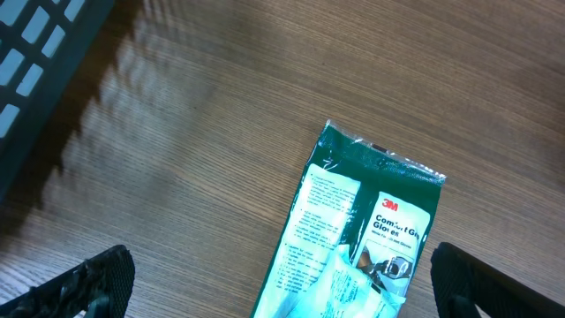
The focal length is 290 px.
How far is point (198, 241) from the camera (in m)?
0.264
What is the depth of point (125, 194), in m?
0.265
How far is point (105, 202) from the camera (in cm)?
26.2
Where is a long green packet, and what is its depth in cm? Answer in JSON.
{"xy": [364, 207], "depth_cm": 26.8}
